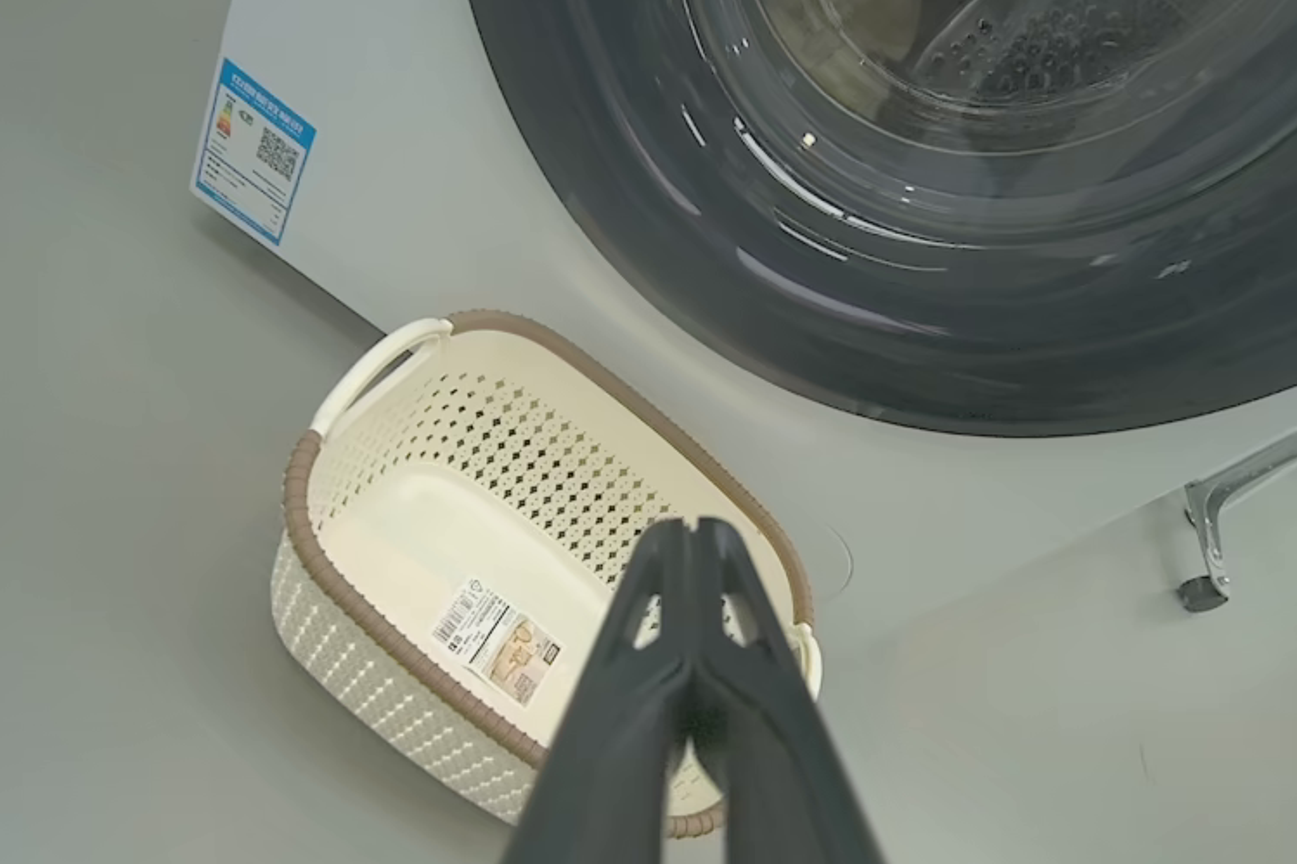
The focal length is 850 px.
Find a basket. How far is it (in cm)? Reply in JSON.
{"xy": [392, 509], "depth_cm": 56.5}
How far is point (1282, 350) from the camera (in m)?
0.37
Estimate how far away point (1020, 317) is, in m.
0.42
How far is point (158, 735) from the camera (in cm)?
43.1
